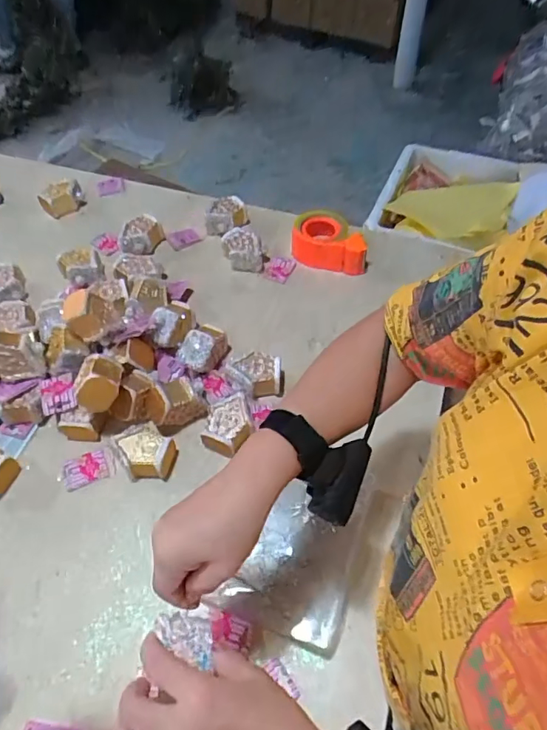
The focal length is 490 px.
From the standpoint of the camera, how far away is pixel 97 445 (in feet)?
2.35

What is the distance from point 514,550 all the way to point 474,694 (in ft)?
0.28

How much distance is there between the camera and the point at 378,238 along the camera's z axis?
0.94m

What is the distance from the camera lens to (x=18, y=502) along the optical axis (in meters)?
0.66

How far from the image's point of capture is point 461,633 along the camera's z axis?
11.60 inches

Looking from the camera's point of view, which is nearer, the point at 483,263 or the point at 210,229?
the point at 483,263

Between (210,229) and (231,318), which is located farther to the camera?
(210,229)

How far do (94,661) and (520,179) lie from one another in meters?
1.19

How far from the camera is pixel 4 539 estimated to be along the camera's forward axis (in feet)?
2.09

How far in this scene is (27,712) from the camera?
0.53 meters

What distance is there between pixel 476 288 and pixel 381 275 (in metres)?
0.56

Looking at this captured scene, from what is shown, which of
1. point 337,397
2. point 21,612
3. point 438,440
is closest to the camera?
point 438,440

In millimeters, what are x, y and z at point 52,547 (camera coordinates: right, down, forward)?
(-282, 232, 632)

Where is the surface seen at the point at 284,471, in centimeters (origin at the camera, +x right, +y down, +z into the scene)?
(0.9, 8.5, 39.6)

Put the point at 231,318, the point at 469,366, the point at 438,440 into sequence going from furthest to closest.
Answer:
the point at 231,318 > the point at 469,366 > the point at 438,440

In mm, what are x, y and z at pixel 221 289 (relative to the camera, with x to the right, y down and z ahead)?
(-94, -137, 891)

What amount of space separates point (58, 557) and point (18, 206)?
0.75m

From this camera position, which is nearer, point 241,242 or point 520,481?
point 520,481

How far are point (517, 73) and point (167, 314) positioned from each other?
2.47m

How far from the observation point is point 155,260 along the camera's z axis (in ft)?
2.94

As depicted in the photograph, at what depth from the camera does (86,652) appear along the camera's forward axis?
1.858ft

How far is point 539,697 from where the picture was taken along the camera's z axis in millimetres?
234

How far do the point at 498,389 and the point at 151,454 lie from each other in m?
0.49
